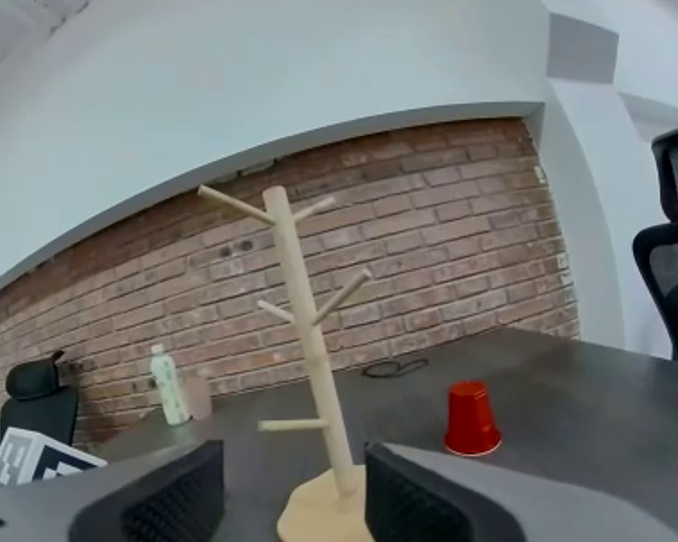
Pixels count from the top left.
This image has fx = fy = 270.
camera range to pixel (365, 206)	83.5 cm
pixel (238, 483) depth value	29.5 cm
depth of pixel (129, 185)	66.6 cm
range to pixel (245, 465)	34.2 cm
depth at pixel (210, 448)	8.6 cm
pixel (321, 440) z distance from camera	39.6 cm
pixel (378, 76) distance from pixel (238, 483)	101.5 cm
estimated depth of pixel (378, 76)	73.2 cm
